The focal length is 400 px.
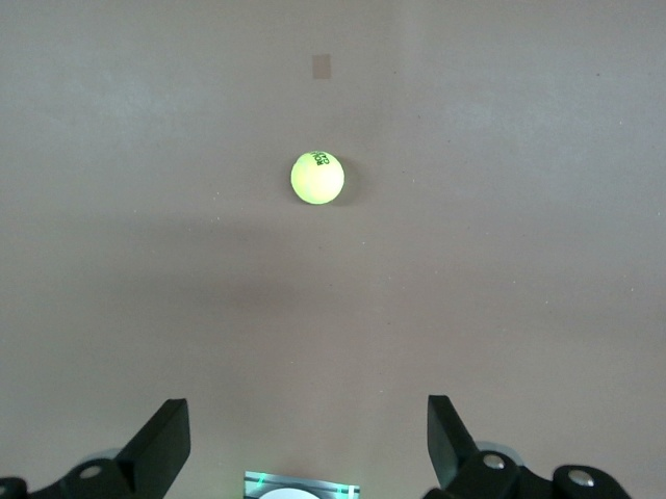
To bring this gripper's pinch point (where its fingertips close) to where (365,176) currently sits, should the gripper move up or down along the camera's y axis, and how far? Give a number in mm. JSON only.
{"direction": "up", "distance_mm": 169}

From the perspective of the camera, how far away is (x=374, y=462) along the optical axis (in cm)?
65.6

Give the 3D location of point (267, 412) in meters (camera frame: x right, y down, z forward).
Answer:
(-0.111, 0.257, 0.653)

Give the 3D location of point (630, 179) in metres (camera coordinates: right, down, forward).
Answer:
(0.383, -0.097, 0.520)

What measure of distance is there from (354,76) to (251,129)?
0.155m

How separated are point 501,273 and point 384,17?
373 millimetres

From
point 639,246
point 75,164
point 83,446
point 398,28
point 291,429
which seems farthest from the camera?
point 83,446

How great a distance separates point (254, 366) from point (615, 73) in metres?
0.638

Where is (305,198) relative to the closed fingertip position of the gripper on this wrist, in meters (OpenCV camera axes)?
(-0.029, -0.134, 0.352)

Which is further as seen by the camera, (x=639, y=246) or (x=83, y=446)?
(x=83, y=446)

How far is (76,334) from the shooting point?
653mm

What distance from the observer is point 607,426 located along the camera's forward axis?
60.2cm

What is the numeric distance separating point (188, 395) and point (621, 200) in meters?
0.702

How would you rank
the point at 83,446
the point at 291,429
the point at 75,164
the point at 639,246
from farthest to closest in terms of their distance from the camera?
the point at 83,446
the point at 291,429
the point at 75,164
the point at 639,246

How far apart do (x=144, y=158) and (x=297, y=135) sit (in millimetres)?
226

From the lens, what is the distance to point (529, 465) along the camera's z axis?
629 mm

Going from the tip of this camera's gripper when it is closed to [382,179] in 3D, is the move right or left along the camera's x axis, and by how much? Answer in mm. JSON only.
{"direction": "right", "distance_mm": 73}

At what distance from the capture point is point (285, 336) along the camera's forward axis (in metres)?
0.619

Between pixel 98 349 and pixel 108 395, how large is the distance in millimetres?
84

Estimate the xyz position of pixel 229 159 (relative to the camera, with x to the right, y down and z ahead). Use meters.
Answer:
(-0.150, -0.132, 0.565)

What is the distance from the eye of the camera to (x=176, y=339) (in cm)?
63.8

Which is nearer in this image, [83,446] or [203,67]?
[203,67]

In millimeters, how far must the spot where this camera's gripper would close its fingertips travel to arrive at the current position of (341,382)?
483

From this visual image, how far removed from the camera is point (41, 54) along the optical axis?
55.6 centimetres

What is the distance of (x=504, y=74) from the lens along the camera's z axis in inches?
19.96

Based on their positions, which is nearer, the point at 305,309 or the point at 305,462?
the point at 305,309

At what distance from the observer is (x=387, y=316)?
23.43 inches
